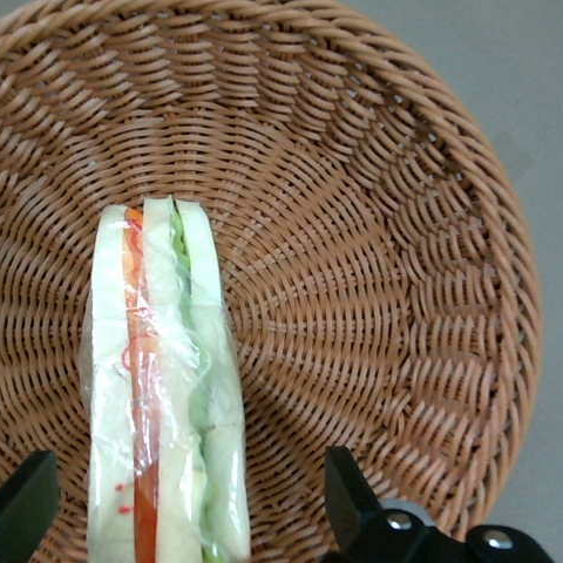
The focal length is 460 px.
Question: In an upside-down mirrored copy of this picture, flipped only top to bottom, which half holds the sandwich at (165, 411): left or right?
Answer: left

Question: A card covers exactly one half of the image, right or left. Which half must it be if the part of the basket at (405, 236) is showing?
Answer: left

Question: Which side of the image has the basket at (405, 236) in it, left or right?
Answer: right

